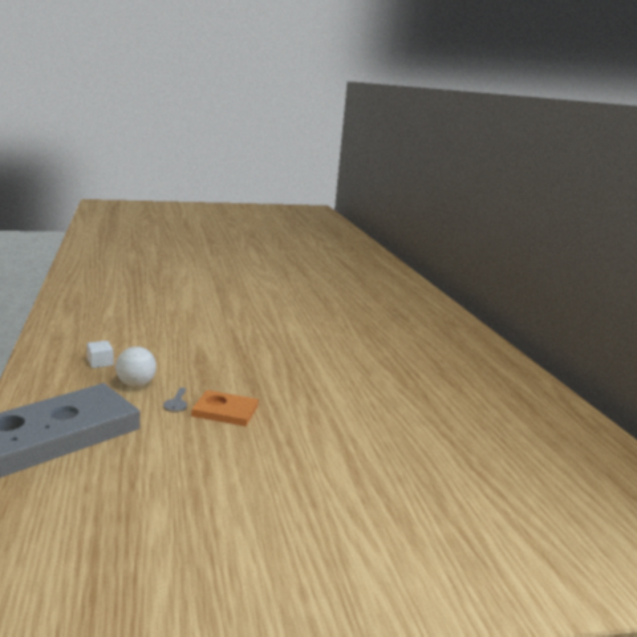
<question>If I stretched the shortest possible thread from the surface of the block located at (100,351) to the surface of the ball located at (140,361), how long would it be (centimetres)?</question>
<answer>3.6</answer>
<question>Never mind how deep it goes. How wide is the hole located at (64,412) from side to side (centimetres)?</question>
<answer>2.7</answer>
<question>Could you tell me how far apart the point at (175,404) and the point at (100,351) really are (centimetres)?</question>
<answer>13.6</answer>
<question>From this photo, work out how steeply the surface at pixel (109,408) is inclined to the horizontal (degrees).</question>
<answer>0</answer>
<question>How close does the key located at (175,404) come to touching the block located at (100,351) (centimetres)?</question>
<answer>10.3</answer>
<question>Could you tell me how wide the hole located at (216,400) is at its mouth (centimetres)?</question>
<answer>2.4</answer>
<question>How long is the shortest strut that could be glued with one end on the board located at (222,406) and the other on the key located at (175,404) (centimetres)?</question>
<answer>1.1</answer>
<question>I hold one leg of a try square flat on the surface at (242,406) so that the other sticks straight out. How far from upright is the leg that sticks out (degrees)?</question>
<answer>0</answer>
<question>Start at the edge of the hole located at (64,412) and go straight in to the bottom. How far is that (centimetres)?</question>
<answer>0.6</answer>
